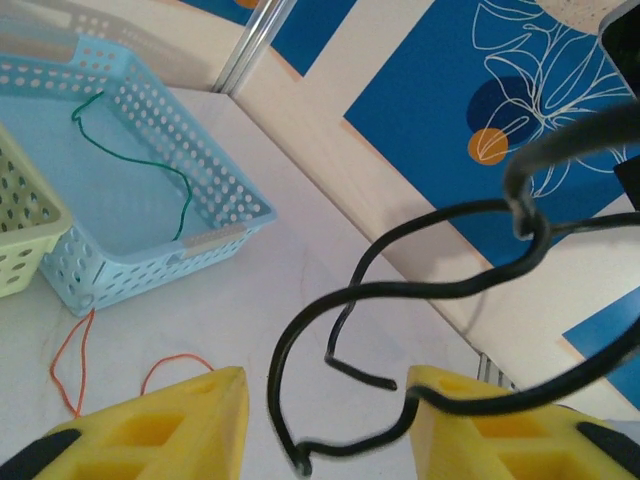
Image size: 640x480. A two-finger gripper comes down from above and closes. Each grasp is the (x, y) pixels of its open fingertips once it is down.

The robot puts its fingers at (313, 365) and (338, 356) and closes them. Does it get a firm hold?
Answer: Yes

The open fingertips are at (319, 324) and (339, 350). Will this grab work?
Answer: Yes

